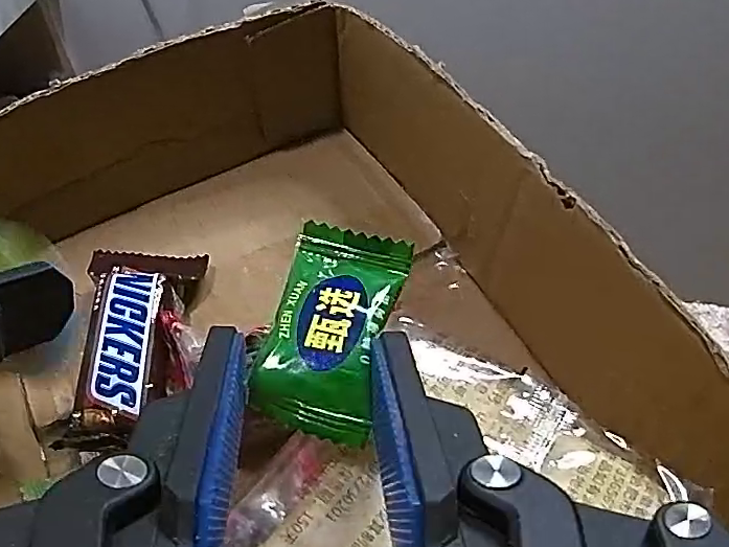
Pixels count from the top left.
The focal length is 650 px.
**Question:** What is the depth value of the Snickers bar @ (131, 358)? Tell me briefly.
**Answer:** Maybe 6.9 in.

